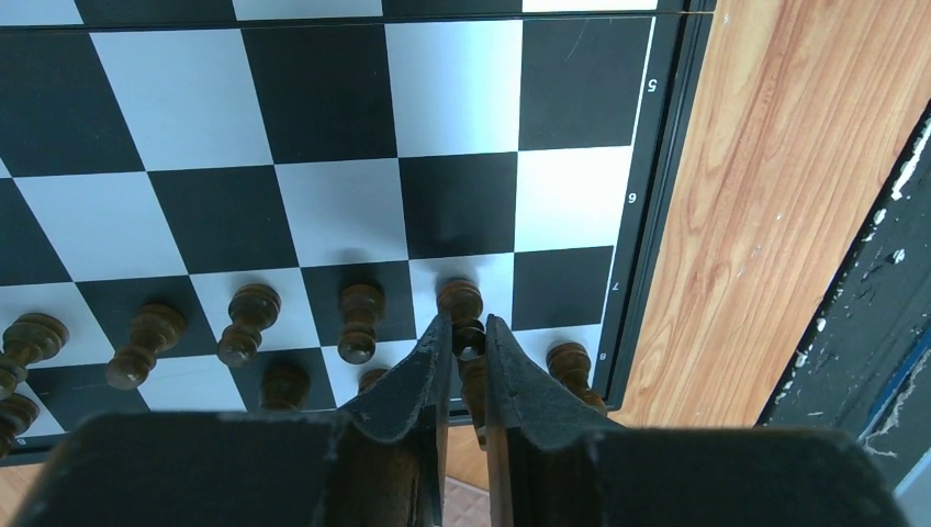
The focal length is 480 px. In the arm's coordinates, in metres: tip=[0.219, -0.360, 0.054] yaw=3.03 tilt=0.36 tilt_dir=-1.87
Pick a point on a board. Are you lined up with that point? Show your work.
Board: at (305, 150)
Where the gripper would land: (466, 294)
Gap right in the picture ≈ -0.046 m
Gap up in the picture ≈ 0.050 m
Picture right, in the arm's axes = (cos(yaw), sin(yaw)) = (cos(3.03), sin(3.03)) = (-0.994, 0.111)
Picture up, in the arm's axes = (-sin(yaw), cos(yaw)) = (-0.111, -0.994)
Move = gap right × picture right + gap up × picture up = -0.046 × (-0.994, 0.111) + 0.050 × (-0.111, -0.994) = (0.040, -0.055) m
Target = tip + move = (0.219, -0.360) + (0.040, -0.055) = (0.259, -0.415) m
Distance to move = √(0.040² + (-0.055)²) = 0.068 m
Lined up (within 0.02 m)? 0.068 ≥ 0.02, so no
